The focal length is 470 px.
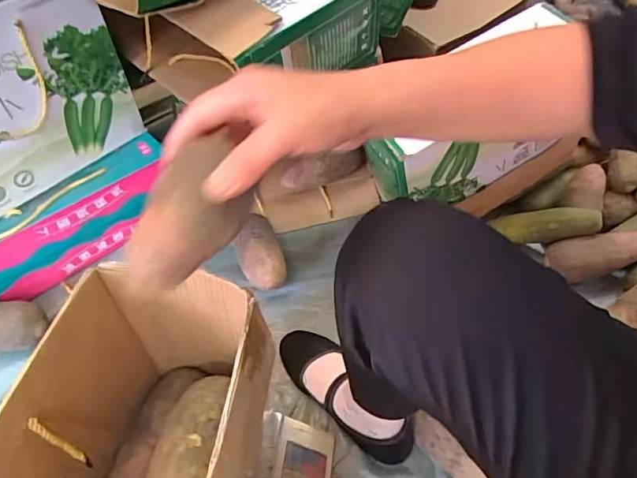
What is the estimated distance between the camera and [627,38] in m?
0.291

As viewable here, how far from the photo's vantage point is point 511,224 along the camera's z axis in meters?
0.837

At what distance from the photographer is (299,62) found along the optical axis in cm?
61.9

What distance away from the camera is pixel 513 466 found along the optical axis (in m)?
0.336

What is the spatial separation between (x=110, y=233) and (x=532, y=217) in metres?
0.741

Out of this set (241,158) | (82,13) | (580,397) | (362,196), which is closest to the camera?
(241,158)

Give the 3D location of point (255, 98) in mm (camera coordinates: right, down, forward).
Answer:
(-40, -89, 303)

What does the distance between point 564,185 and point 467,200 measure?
0.756ft

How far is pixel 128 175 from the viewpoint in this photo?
2.602 ft

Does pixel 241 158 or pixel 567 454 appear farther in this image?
pixel 567 454

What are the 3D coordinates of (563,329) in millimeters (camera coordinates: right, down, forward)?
(174, 64, 327)

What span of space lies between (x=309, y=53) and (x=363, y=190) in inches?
14.93

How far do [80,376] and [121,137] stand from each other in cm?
52.6

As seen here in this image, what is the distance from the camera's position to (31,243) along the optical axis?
738mm

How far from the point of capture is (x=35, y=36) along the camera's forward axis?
0.646 m

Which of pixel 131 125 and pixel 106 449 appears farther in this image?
pixel 131 125

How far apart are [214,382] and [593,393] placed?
1.070 feet

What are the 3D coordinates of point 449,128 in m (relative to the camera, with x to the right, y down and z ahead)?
(0.092, -0.077, 0.327)

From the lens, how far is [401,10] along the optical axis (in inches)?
33.62

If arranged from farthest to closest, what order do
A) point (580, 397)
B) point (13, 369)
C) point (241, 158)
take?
point (13, 369) → point (580, 397) → point (241, 158)

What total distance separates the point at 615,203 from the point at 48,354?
92.6cm

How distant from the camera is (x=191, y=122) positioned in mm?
314

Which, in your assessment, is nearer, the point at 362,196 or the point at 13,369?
the point at 13,369
